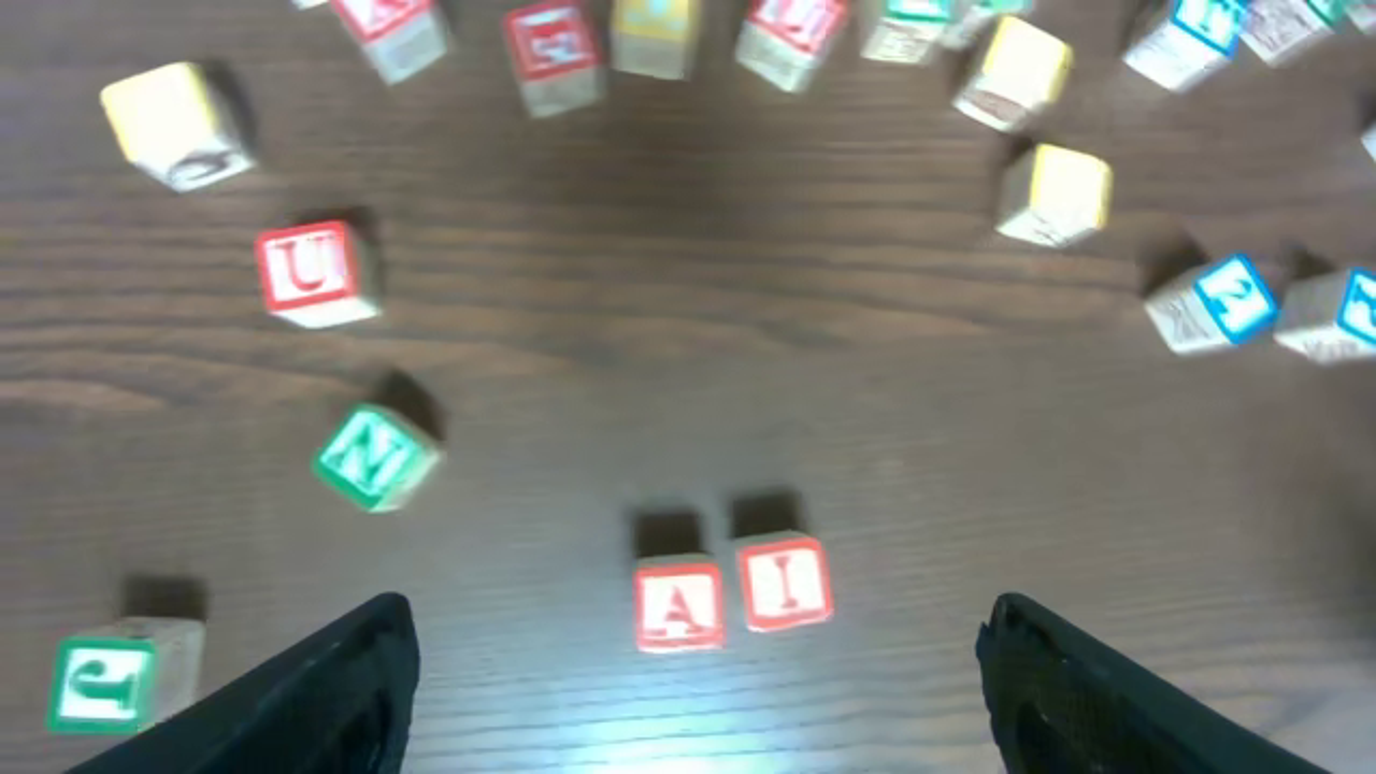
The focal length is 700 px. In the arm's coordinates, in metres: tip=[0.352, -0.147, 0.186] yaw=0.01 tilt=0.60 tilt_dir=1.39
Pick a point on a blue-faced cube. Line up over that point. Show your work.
Blue-faced cube: pixel (1211, 310)
Spot straight below the gripper: (627, 532)
Gap right in the picture ≈ 0.239 m
Gap up in the picture ≈ 0.094 m
Picture right, in the arm's axes = (cos(yaw), sin(yaw)) = (cos(0.01), sin(0.01)) = (1.000, 0.010)
Picture up, in the arm's axes = (-sin(yaw), cos(yaw)) = (-0.010, 1.000)
Move = gap right × picture right + gap up × picture up = 0.239 × (1.000, 0.010) + 0.094 × (-0.010, 1.000) = (0.238, 0.096) m
New position = tip + move = (0.352, -0.147) + (0.238, 0.096) = (0.590, -0.051) m
Distance to move = √(0.238² + 0.096²) = 0.257 m
Lined up already (within 0.02 m)? 0.257 ≥ 0.02, so no
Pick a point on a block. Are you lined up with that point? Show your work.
Block: pixel (168, 115)
Spot straight below the gripper: (627, 532)
Gap right in the picture ≈ -0.172 m
Gap up in the picture ≈ 0.150 m
Picture right, in the arm's axes = (cos(yaw), sin(yaw)) = (cos(0.01), sin(0.01)) = (1.000, 0.010)
Picture up, in the arm's axes = (-sin(yaw), cos(yaw)) = (-0.010, 1.000)
Move = gap right × picture right + gap up × picture up = -0.172 × (1.000, 0.010) + 0.150 × (-0.010, 1.000) = (-0.173, 0.148) m
New position = tip + move = (0.352, -0.147) + (-0.173, 0.148) = (0.179, 0.001) m
Distance to move = √((-0.173)² + 0.148²) = 0.228 m
Lined up (within 0.02 m)? 0.228 ≥ 0.02, so no
